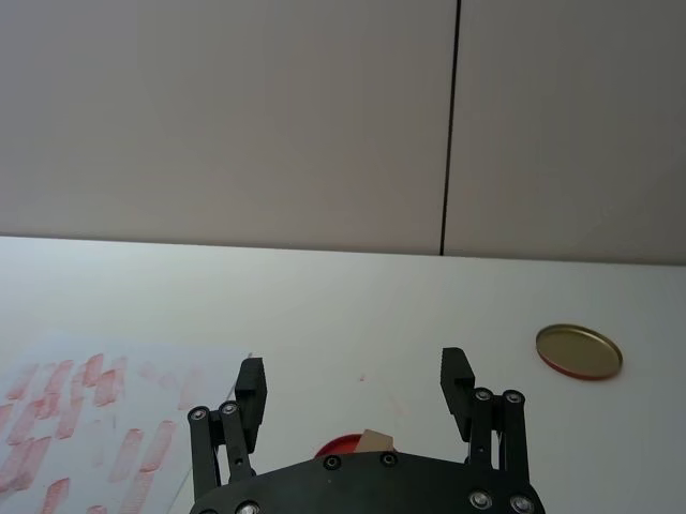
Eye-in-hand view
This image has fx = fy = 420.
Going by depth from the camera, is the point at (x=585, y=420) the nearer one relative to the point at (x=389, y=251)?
yes
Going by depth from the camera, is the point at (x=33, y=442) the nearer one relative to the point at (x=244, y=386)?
no
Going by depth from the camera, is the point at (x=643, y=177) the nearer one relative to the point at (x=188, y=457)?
no
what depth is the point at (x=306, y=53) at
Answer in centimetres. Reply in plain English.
42.8 cm, roughly.
